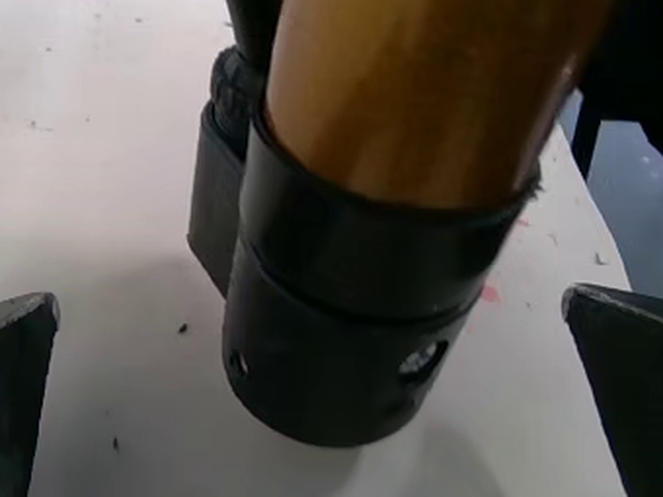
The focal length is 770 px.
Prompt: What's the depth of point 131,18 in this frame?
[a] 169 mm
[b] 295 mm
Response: a

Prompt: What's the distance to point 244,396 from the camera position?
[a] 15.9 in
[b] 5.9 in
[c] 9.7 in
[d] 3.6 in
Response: d

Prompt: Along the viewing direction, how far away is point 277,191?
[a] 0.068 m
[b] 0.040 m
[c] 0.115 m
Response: a

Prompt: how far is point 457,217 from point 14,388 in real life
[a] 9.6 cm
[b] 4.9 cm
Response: b

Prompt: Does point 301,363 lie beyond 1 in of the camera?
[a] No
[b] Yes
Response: b

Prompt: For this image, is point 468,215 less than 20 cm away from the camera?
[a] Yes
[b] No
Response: a

